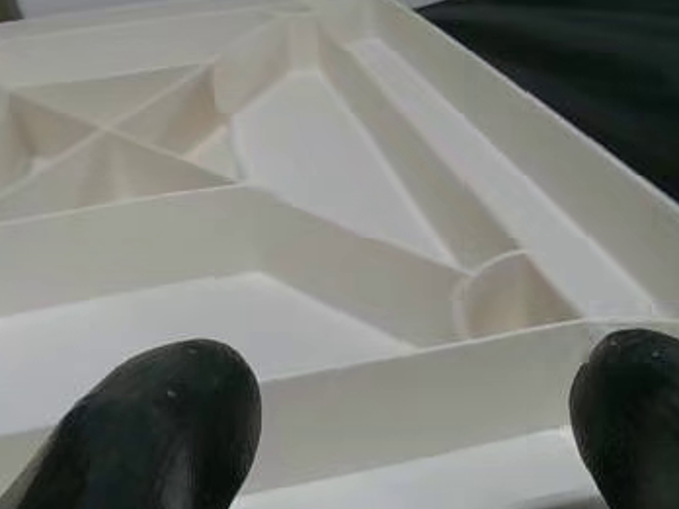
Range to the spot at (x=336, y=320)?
I'd say 22.7 cm.

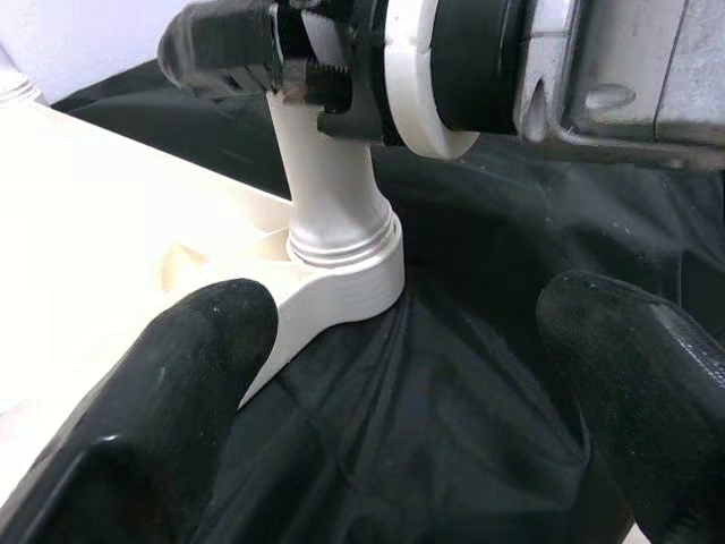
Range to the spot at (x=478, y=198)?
I'd say 30.8 cm.

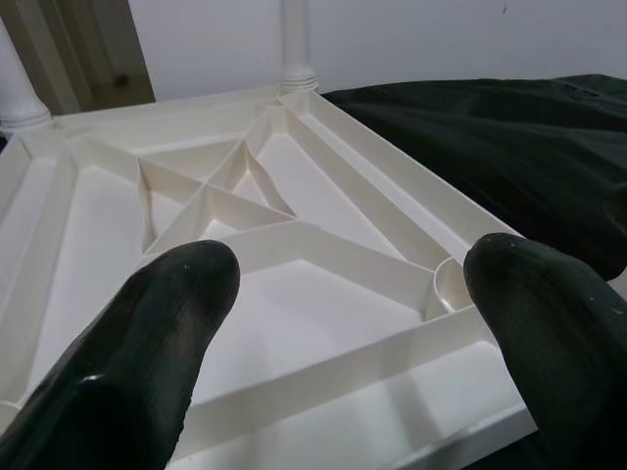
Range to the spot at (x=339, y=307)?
I'd say 23.2 cm.

